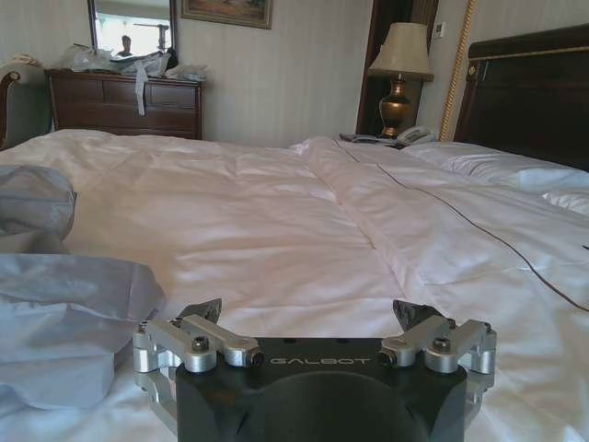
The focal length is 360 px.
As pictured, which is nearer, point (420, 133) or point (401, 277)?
point (401, 277)

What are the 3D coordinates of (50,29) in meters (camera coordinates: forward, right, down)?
(3.047, -2.046, -1.648)

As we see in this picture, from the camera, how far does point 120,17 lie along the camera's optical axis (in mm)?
3075

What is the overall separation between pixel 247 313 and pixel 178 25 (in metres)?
3.468

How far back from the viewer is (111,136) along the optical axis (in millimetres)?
1627

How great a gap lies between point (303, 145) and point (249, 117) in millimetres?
1955

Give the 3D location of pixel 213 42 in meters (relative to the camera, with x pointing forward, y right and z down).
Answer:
(3.316, -0.715, -1.669)

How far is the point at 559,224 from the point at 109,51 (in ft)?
11.493

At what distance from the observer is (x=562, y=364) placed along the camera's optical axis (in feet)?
1.257

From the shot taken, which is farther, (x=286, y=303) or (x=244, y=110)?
(x=244, y=110)

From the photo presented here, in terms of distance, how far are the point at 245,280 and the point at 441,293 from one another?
28.0 centimetres

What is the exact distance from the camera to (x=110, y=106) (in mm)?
2903

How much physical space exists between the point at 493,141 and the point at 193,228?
1742 mm

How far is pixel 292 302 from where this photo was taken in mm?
491

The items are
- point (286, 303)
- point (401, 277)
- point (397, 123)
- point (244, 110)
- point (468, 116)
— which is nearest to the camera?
point (286, 303)

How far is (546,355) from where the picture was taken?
39.4 cm

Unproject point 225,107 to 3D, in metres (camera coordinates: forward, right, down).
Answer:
(3.540, -0.642, -1.141)

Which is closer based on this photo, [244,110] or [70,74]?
[70,74]

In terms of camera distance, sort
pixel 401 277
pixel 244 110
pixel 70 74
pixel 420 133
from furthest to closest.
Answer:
pixel 244 110 → pixel 70 74 → pixel 420 133 → pixel 401 277

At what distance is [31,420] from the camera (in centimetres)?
30.8

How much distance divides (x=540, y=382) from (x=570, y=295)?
0.196 metres

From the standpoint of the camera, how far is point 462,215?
0.719m

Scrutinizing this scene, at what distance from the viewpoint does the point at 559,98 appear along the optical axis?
4.877ft
